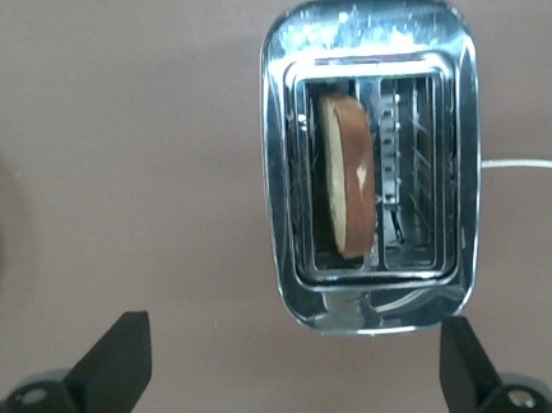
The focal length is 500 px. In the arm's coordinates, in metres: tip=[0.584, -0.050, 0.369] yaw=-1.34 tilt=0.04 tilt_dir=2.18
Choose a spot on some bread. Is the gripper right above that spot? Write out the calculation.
Bread: at (346, 176)
Spot straight below the gripper: (325, 195)
Offset right in the image: about 0.015 m
Offset up in the image: about 0.024 m
Image right, in the arm's axes = (cos(yaw), sin(yaw)) = (cos(-1.34), sin(-1.34)) = (0.229, -0.973)
Image up, in the arm's axes = (-sin(yaw), cos(yaw)) = (0.973, 0.229)
Move = offset right * image right + offset up * image up = 0.015 * (0.229, -0.973) + 0.024 * (0.973, 0.229) = (0.027, -0.009) m
Goal = tip + move = (0.584, -0.050) + (0.027, -0.009) = (0.611, -0.059) m
Distance to move = sqrt(0.027^2 + (-0.009)^2) = 0.028 m
Lined up (within 0.02 m)? 0.028 >= 0.02, so no
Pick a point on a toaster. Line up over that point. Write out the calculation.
Toaster: at (369, 38)
Spot straight below the gripper: (325, 195)
Offset right in the image: about 0.031 m
Offset up in the image: about 0.110 m
Image right, in the arm's axes = (cos(yaw), sin(yaw)) = (cos(-1.34), sin(-1.34)) = (0.229, -0.973)
Image up, in the arm's axes = (-sin(yaw), cos(yaw)) = (0.973, 0.229)
Move = offset right * image right + offset up * image up = 0.031 * (0.229, -0.973) + 0.110 * (0.973, 0.229) = (0.114, -0.005) m
Goal = tip + move = (0.584, -0.050) + (0.114, -0.005) = (0.698, -0.055) m
Distance to move = sqrt(0.114^2 + (-0.005)^2) = 0.114 m
Lined up before the move (within 0.02 m)? 0.114 >= 0.02, so no
